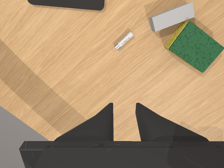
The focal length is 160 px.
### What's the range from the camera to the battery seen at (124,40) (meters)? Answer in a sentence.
From the viewpoint of this photo, the battery seen at (124,40) is 0.319 meters away.

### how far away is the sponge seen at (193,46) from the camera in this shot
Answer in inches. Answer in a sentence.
Along the camera's viewing axis, the sponge seen at (193,46) is 12.1 inches out.

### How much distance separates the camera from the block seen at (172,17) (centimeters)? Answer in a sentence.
The block seen at (172,17) lies at roughly 29.2 centimeters from the camera.

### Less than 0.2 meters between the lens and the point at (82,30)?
Nope

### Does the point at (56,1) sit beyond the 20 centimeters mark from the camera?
Yep

